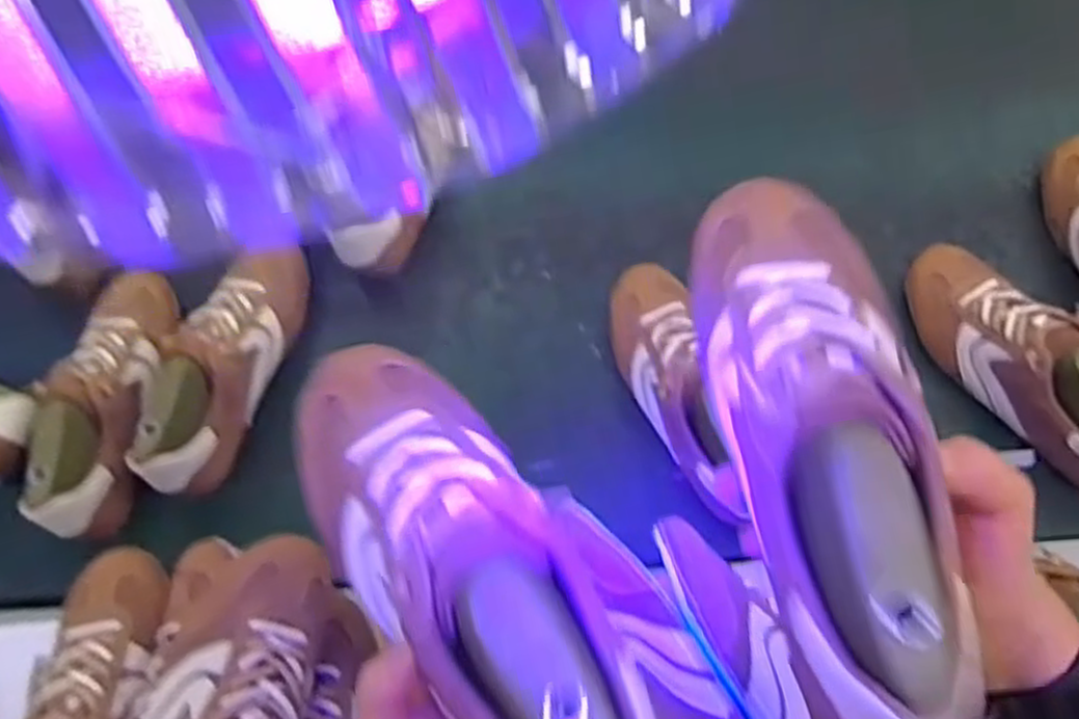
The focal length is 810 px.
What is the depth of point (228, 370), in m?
0.695
